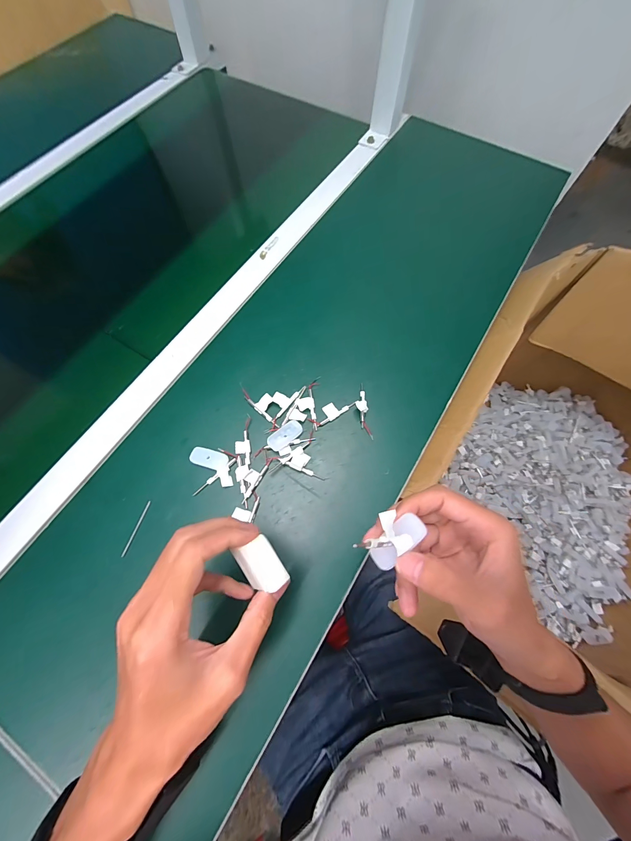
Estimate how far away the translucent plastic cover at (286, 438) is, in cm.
36.3
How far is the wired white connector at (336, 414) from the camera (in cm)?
38.0
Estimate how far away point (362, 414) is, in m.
0.370
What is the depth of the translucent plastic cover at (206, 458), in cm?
35.2
